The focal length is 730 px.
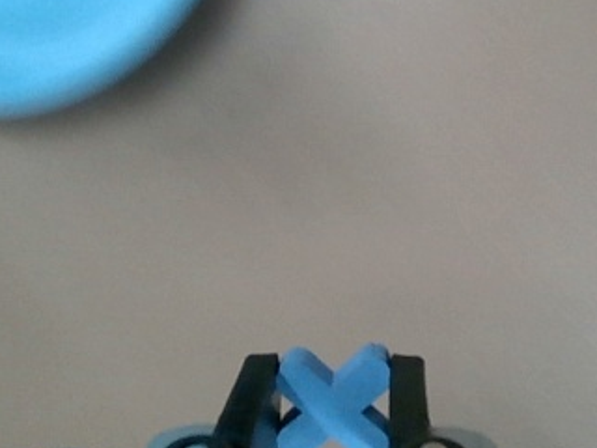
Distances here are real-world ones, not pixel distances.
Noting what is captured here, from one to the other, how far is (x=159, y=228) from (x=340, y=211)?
0.240ft

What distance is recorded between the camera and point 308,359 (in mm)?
159

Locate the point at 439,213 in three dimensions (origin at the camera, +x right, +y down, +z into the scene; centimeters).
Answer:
(5.4, -0.4, 27.2)

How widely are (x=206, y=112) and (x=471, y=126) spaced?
103 millimetres

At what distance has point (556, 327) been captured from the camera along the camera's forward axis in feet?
0.878

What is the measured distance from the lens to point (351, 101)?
0.274 meters

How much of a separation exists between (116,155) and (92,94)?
0.027m

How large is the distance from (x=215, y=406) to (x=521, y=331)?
4.88 inches

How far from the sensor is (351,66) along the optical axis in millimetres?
273

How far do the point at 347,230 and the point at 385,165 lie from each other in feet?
0.095

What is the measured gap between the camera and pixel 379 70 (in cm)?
27.1

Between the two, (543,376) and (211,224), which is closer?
(543,376)

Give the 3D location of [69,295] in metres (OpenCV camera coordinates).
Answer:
(-0.092, 0.028, 0.308)

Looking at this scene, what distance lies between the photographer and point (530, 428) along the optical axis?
0.898ft

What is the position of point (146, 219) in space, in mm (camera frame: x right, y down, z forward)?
(-60, -3, 298)

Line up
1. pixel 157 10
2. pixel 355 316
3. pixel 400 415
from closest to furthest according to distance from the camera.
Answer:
1. pixel 400 415
2. pixel 157 10
3. pixel 355 316

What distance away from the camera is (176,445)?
12.8 centimetres

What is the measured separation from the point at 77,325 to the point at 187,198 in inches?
2.75

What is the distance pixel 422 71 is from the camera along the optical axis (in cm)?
26.7

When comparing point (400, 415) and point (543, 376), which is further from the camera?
point (543, 376)

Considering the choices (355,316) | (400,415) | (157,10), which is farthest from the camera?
(355,316)

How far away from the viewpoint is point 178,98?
0.289m
